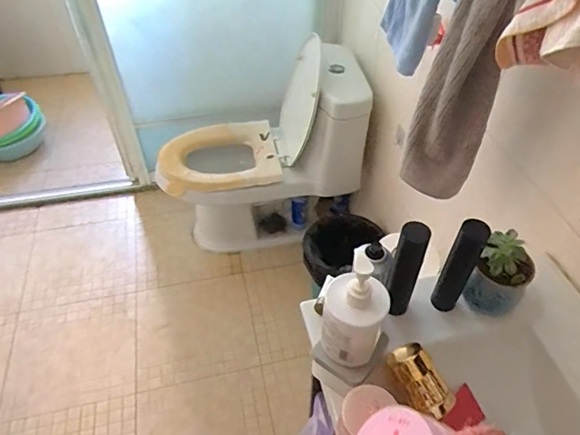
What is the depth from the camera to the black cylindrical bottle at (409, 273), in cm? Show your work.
Opposite edges: (420, 222), (390, 314)
Physical size across the line of sight ~ 14.4 cm
Size in the image = sqrt((420 - 390)**2 + (314 - 222)**2) = 97 px
Focal length ~ 450 px
Depth = focal length * physical size / size in the image = 450 * 14.4 / 97 = 66.8 cm
